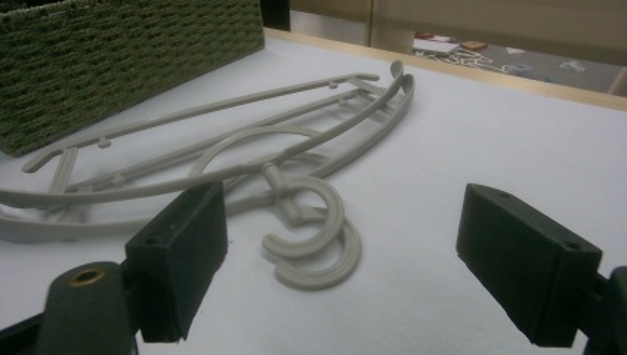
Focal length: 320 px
Estimate the camera's range to the hooks seen at [318, 237].
That's 21.8 cm.

How far from the hooks seen at [318, 237] is the spot at [518, 176]?
My estimate is 17.4 cm.

Let me know the depth of the spot at [203, 53].
I'd estimate 44.0 cm.

